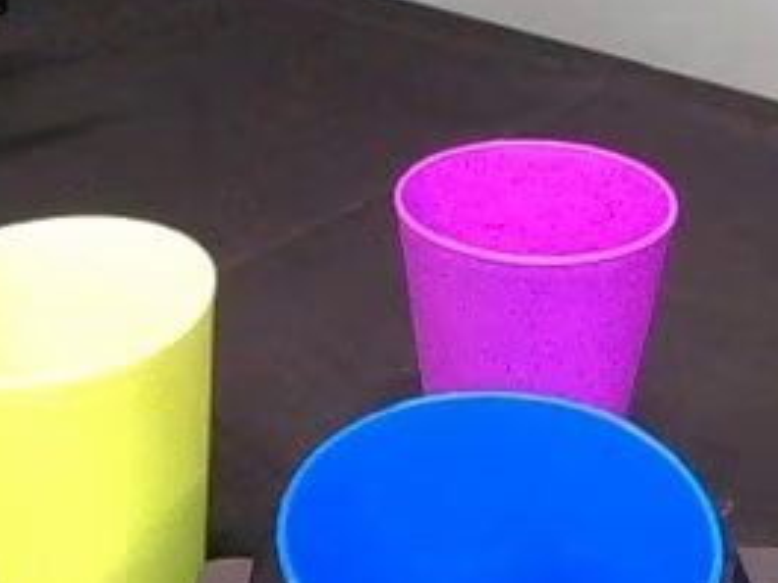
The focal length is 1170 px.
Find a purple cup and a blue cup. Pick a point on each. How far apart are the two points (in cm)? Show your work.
Purple cup: pixel (549, 260), depth ≈ 24.1 cm
Blue cup: pixel (499, 560), depth ≈ 20.6 cm
Difference in the image plane ≈ 5.4 cm
Depth difference = 24.1 - 20.6 = 3.5 cm
Straight-line distance = sqrt(difference in the image plane^2 + depth difference^2) = sqrt(5.4^2 + 3.5^2) = 6.4 cm
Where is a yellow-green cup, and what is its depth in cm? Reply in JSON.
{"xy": [45, 343], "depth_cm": 25.3}
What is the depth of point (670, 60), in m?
0.88
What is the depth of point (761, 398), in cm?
33.2
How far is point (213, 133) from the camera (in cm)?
50.3
